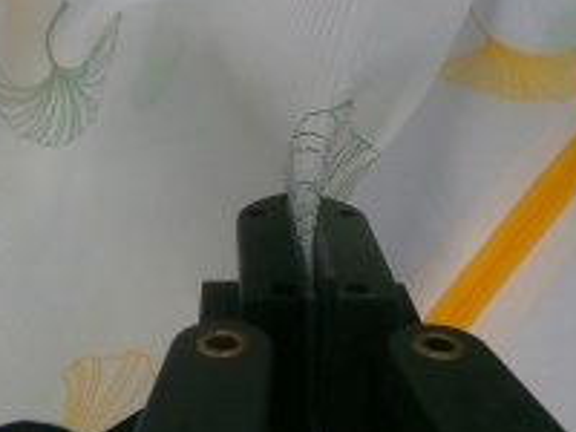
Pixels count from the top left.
the yellow zipper at 542,194 camera distance = 18.3 centimeters
the spot at 96,364 camera distance = 14.6 centimeters
the spot at 165,321 camera distance = 15.4 centimeters
the spot at 70,421 camera distance = 13.5 centimeters
the spot at 70,387 camera distance = 14.2 centimeters
the spot at 76,47 camera distance = 21.8 centimeters
the spot at 191,188 distance from viewpoint = 17.7 centimeters
